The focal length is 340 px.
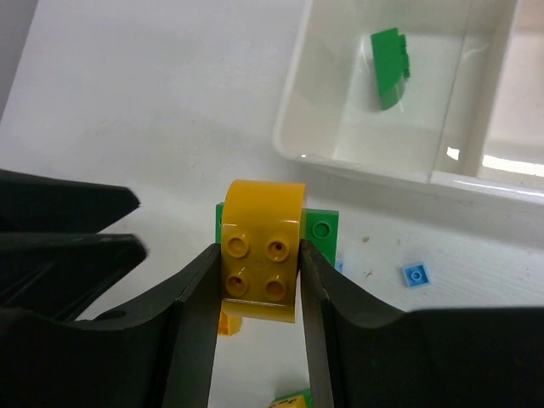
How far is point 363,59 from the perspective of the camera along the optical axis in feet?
0.907

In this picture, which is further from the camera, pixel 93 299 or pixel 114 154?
pixel 114 154

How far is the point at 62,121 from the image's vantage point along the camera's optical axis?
0.421 m

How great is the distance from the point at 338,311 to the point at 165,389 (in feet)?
0.130

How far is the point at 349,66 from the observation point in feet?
0.893

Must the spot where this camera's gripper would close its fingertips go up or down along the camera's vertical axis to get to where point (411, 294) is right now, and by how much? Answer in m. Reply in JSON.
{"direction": "down", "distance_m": 0.046}

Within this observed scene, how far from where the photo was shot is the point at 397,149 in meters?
0.259

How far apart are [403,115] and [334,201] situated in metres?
0.085

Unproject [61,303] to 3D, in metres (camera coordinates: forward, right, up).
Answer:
(0.132, -0.084, -0.038)

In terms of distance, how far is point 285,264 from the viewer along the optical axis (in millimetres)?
131

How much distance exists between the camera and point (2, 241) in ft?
0.389

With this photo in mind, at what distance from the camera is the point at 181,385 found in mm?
79

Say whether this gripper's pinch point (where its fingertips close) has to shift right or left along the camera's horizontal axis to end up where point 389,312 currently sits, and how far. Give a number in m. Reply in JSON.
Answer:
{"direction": "right", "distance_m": 0.031}

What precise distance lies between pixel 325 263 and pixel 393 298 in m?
0.163

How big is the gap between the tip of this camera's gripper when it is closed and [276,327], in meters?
0.162

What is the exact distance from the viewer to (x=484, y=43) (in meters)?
0.240

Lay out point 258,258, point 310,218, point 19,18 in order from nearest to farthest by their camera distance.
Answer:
point 258,258
point 310,218
point 19,18

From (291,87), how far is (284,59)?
0.124 meters

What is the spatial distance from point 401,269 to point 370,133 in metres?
0.109

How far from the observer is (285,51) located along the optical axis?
307 mm

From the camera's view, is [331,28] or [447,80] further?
[447,80]

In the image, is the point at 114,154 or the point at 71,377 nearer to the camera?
the point at 71,377

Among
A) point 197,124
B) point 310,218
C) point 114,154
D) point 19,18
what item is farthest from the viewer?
point 19,18

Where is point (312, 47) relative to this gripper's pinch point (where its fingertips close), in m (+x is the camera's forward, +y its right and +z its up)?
(0.061, 0.030, 0.119)

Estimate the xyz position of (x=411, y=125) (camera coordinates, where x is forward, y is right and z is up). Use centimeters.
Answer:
(25.6, 10.6, 6.2)

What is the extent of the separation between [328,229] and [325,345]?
0.089 m

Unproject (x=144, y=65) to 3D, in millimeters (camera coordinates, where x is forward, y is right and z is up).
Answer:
(374, -144, 159)
